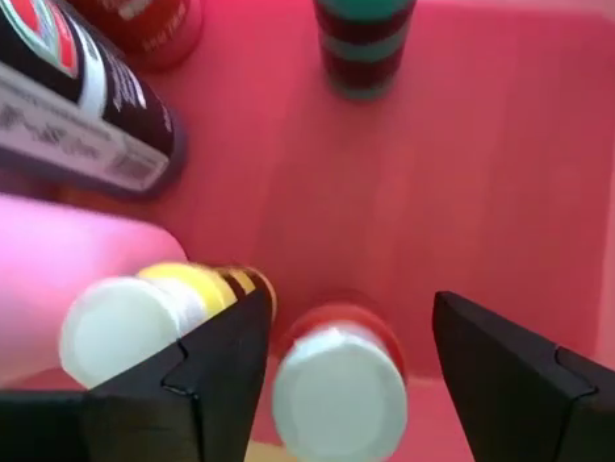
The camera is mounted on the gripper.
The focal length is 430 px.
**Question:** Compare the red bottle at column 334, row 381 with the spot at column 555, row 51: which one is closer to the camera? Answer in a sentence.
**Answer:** Of the red bottle at column 334, row 381 and the spot at column 555, row 51, nearest the camera position is the red bottle at column 334, row 381.

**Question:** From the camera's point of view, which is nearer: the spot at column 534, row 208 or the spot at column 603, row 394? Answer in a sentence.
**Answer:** When the spot at column 534, row 208 and the spot at column 603, row 394 are compared by distance to the camera, the closer is the spot at column 603, row 394.

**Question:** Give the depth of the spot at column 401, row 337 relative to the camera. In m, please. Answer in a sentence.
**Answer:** The picture puts the spot at column 401, row 337 at a depth of 0.180 meters.

